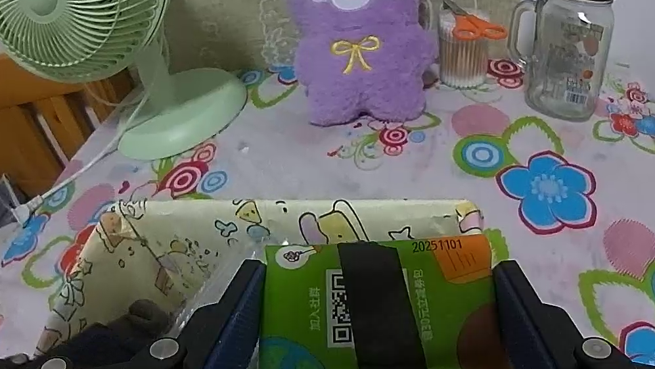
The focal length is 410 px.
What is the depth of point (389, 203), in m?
0.18
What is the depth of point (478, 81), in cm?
43.5
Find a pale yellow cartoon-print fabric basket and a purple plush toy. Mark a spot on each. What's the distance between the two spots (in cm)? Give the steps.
Pale yellow cartoon-print fabric basket: at (317, 210), depth ≈ 18.1 cm
Purple plush toy: at (357, 29), depth ≈ 35.6 cm
Gap in the image plane ≈ 14.4 cm
Depth gap = 35.6 - 18.1 = 17.5 cm
Total distance = sqrt(gap in the image plane^2 + depth gap^2) = sqrt(14.4^2 + 17.5^2) = 22.7 cm
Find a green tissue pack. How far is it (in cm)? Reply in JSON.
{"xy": [383, 325], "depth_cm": 10.4}
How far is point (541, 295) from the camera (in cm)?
23.9
